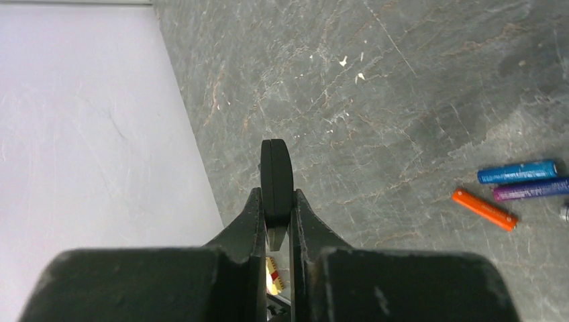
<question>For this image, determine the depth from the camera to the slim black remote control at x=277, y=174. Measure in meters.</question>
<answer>0.121</answer>
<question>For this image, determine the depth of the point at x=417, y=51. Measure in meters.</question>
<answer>0.225</answer>
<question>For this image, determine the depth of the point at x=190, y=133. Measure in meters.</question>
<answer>0.771</answer>
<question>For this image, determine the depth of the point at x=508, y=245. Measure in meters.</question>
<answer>0.212</answer>
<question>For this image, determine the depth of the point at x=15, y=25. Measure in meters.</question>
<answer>0.589</answer>
